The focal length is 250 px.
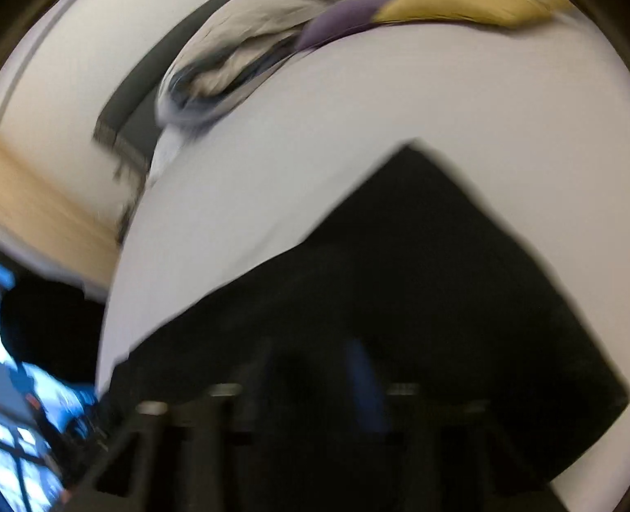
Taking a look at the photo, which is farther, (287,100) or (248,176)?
(287,100)

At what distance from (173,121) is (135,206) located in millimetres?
1304

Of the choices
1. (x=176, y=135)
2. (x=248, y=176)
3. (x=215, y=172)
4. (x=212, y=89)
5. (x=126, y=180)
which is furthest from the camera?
(x=126, y=180)

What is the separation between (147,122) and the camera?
1337 mm

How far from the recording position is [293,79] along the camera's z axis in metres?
0.453

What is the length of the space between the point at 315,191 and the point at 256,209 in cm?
6.5

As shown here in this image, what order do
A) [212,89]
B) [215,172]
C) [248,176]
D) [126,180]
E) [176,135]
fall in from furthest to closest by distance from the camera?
[126,180], [176,135], [212,89], [215,172], [248,176]

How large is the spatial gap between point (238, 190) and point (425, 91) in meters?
0.216

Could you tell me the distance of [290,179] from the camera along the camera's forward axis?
20.7cm

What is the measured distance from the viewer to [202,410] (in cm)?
6.1

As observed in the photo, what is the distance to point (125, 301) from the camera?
1.263 feet

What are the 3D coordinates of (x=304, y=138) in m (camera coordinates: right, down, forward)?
(-0.011, -0.120, 0.236)

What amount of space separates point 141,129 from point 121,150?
24.0 centimetres

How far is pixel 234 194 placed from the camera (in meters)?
0.262

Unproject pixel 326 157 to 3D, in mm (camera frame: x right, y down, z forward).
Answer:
(10, -80, 192)

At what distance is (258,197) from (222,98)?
2.316 feet

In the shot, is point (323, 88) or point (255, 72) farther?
point (255, 72)

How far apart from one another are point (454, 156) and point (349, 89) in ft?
0.656

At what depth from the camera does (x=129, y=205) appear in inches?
60.58

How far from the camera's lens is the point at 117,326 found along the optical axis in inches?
14.34

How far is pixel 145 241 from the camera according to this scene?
47.9cm

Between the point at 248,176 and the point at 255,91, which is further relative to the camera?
the point at 255,91

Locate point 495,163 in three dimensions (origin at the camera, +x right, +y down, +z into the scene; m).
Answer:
(0.098, -0.053, 0.104)
